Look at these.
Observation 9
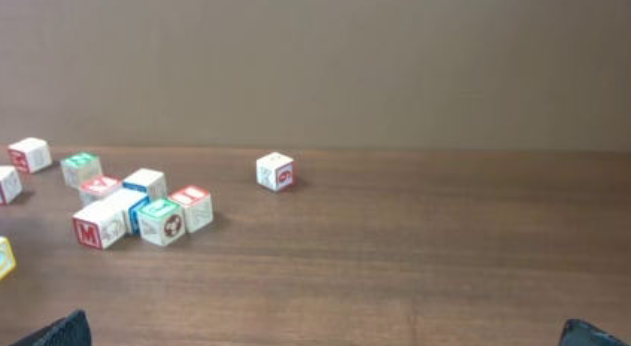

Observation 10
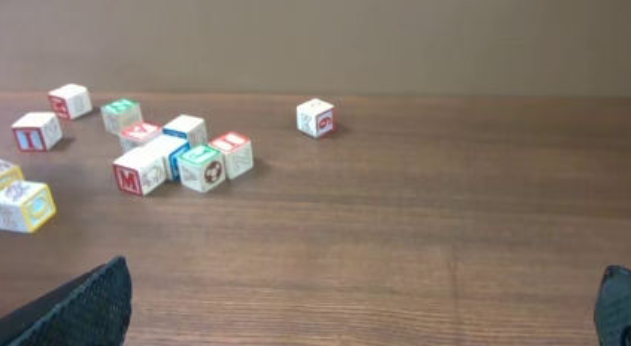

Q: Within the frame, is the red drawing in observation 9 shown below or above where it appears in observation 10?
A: below
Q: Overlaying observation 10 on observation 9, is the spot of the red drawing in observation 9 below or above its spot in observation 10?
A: below
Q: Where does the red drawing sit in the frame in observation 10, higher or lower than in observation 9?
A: higher
